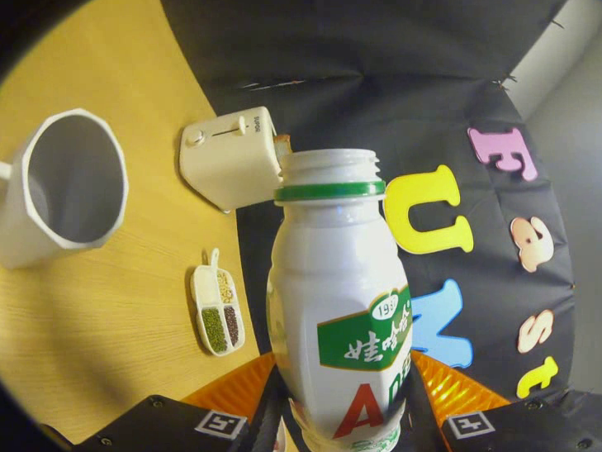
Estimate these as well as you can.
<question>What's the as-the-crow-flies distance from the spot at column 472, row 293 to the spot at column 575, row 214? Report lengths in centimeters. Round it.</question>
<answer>About 154 centimeters.</answer>
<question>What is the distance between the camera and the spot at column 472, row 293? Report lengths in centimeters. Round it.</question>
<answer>The depth is 76 centimeters.</answer>
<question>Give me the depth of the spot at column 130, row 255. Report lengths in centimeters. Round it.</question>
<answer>Roughly 31 centimeters from the viewpoint.</answer>
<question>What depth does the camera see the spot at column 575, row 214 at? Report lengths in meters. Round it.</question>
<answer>Looks like 1.21 meters.</answer>
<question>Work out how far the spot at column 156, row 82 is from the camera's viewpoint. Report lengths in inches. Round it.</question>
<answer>17 inches.</answer>
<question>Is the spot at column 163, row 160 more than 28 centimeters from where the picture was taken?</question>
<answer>Yep.</answer>
